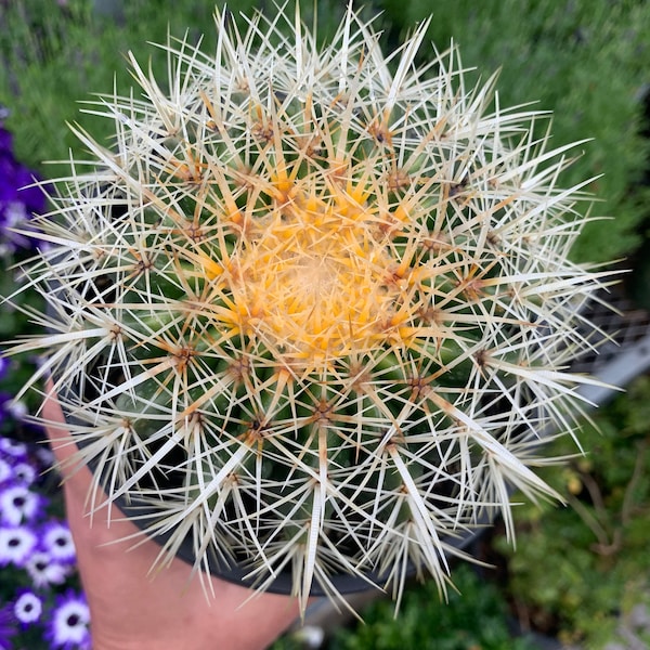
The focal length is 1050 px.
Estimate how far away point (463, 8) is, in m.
0.693
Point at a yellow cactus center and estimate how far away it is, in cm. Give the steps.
Position in the image: (313, 276)
Edges: (211, 278), (406, 281)
Span in the image = √((406 − 211)² + (281 − 278)²) = 195 px
Actual span ≈ 6.9 cm
Depth = focal length × actual span ÷ span in the image = 1050 × 6.9 ÷ 195 = 37.2 cm
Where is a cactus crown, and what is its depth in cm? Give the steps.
Position in the image: (314, 303)
Edges: (262, 17), (362, 576)
Span in the image = √((362 − 262)² + (576 − 17)²) = 568 px
Actual span ≈ 21.0 cm
Depth = focal length × actual span ÷ span in the image = 1050 × 21.0 ÷ 568 = 38.8 cm
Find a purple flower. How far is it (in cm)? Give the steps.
Position in the image: (69, 623)
Edges: (68, 649), (70, 589)
Span in the image = √((70 − 68)² + (649 − 589)²) = 60 px
Actual span ≈ 3.4 cm
Depth = focal length × actual span ÷ span in the image = 1050 × 3.4 ÷ 60 = 59.5 cm
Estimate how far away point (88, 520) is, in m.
0.500
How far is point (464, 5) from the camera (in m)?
0.694
